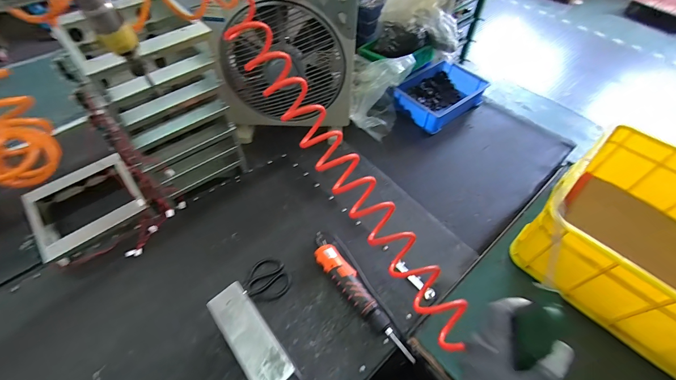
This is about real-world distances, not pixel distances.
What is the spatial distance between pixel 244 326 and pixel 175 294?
0.251 meters

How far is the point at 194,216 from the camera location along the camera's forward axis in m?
0.813

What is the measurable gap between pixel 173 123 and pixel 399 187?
0.595 m

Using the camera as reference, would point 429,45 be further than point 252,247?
Yes

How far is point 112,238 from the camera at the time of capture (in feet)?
2.567

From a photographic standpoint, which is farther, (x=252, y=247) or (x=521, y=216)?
(x=521, y=216)

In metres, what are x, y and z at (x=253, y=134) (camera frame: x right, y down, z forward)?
(-0.265, -0.175, 0.985)

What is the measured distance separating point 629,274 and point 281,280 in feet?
2.214

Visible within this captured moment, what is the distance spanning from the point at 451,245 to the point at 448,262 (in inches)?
2.42

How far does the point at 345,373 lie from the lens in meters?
0.616

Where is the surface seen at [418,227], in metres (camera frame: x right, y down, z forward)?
(0.216, 0.099, 0.842)

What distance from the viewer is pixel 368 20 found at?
1.149 meters

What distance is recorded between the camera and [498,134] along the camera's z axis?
105.3cm

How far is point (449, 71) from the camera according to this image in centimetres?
114.3

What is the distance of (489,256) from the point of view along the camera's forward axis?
0.793 meters

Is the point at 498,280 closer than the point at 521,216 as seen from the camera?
Yes

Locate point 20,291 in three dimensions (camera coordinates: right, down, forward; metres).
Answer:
(-0.701, 0.224, 0.696)

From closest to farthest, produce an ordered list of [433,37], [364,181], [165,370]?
[364,181]
[165,370]
[433,37]

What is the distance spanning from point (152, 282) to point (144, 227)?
0.160 metres

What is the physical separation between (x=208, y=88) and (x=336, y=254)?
470mm

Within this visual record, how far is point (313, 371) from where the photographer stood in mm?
621

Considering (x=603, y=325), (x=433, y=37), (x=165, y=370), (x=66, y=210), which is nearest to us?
(x=165, y=370)

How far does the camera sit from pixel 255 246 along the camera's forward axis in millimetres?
776
